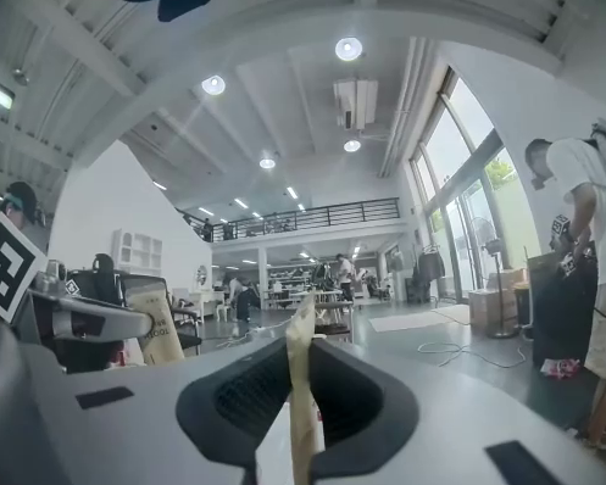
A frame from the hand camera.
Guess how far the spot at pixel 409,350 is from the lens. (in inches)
66.7 inches

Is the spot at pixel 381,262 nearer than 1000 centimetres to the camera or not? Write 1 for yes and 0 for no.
1

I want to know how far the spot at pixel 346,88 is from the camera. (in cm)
346.2 centimetres

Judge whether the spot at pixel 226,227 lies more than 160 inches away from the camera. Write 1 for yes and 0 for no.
1

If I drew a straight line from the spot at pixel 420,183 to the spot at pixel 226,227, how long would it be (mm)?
7003 millimetres

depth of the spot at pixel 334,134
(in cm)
550.8 centimetres

